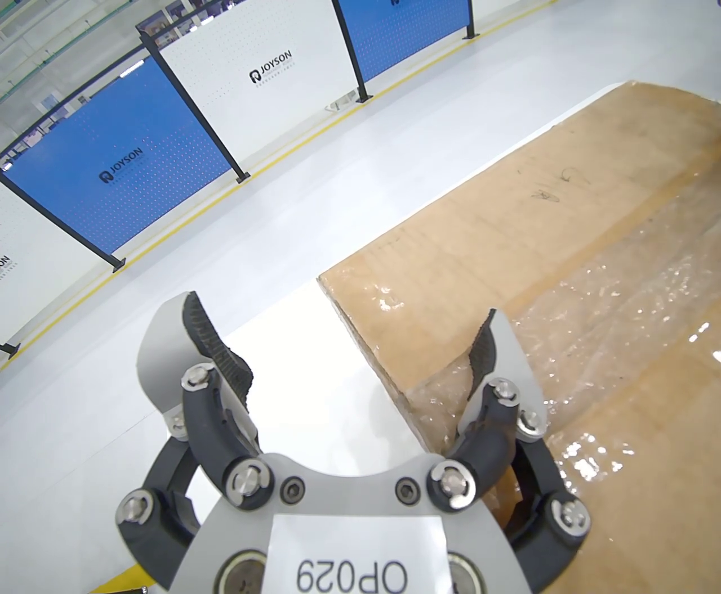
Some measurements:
- What's the distance from my viewpoint to point (x=178, y=233)?
- Around 2.352 m.
- What's the distance from my viewpoint to point (x=291, y=163)?
- Around 2.351 m.
- What's the distance from my viewpoint to point (x=401, y=277)?
- Around 0.160 m.
- What's the distance from my viewpoint to point (x=505, y=451)?
- Around 0.072 m.
- What's the distance from my viewpoint to point (x=530, y=467)?
- Around 0.084 m.
- What's the distance from my viewpoint to point (x=523, y=388)?
- Around 0.085 m.
